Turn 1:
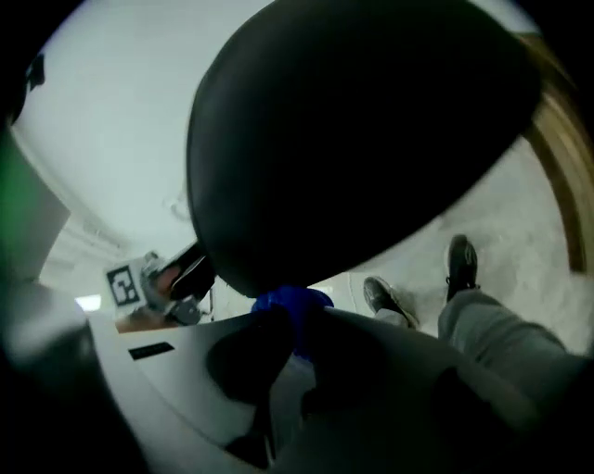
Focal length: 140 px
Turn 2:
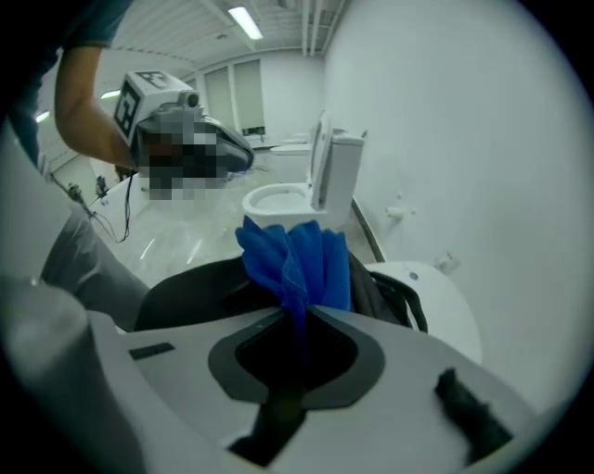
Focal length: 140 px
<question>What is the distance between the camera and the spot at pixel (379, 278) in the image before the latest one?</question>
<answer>0.546 m</answer>
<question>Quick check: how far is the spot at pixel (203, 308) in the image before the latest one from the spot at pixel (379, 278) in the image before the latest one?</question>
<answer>4.596 m</answer>
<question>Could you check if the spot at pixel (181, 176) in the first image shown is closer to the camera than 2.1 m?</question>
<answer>yes</answer>
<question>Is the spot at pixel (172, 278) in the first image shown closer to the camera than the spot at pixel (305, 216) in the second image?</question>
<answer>yes</answer>
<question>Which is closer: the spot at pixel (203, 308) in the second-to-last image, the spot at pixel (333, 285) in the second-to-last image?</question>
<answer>the spot at pixel (333, 285) in the second-to-last image</answer>
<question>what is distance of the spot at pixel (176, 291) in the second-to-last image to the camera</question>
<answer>0.170 m</answer>
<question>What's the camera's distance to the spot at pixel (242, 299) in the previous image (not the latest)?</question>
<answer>1.755 m</answer>
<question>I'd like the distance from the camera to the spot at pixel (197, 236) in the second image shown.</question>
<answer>1.171 m</answer>
